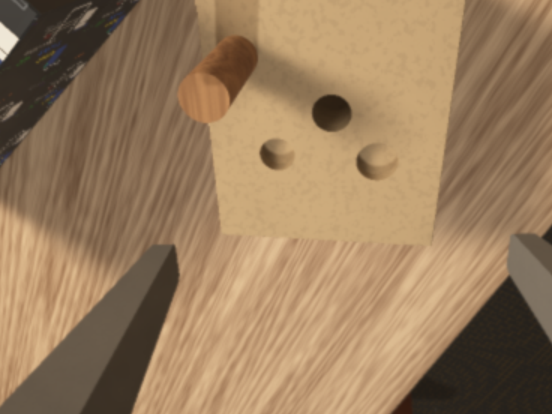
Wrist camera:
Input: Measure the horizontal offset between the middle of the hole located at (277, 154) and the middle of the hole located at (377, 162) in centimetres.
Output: 5.1 centimetres.
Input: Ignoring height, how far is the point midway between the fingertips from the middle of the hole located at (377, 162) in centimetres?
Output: 2.3 centimetres.
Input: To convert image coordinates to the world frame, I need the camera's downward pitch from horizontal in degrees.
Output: 56°.
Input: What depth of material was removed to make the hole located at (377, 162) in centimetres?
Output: 0.7 centimetres.
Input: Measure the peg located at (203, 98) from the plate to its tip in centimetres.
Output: 5.6 centimetres.
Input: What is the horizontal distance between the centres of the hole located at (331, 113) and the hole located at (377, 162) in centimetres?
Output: 3.4 centimetres.
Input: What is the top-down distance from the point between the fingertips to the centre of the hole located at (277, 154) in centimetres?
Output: 4.2 centimetres.
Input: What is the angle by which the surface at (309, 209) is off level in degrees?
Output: 0°.
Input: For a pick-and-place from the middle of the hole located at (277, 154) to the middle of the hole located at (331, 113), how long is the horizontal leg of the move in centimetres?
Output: 3.6 centimetres.
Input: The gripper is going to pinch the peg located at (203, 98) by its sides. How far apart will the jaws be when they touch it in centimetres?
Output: 2.0 centimetres.
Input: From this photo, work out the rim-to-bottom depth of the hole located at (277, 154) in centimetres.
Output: 0.8 centimetres.
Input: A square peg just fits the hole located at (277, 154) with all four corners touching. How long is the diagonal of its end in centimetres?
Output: 1.8 centimetres.
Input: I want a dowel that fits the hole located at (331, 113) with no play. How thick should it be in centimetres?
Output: 1.9 centimetres.
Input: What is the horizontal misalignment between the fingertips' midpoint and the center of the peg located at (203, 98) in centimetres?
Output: 6.4 centimetres.
